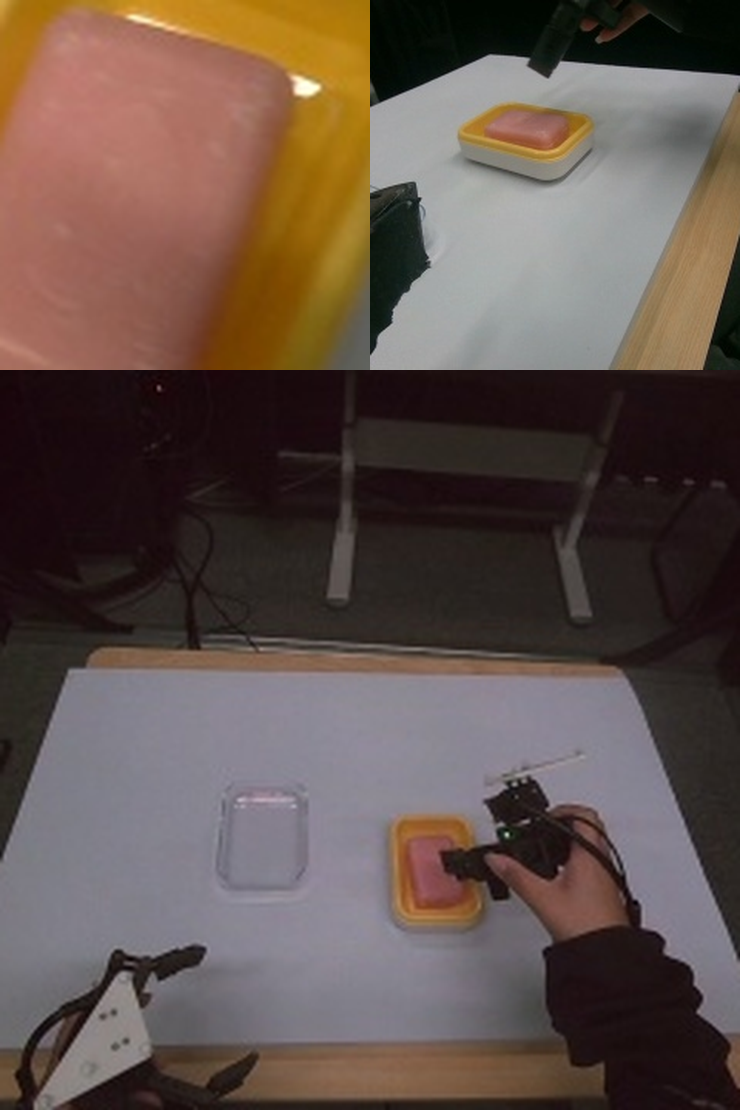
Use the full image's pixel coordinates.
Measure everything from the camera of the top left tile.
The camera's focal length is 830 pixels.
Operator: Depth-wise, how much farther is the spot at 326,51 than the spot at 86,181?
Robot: ~29 mm
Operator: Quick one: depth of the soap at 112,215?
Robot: ~152 mm
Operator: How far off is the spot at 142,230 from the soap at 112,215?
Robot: ~6 mm
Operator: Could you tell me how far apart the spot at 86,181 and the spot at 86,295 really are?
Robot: ~21 mm
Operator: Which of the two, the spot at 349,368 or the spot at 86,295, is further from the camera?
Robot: the spot at 349,368
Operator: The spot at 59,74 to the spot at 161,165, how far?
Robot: ~28 mm
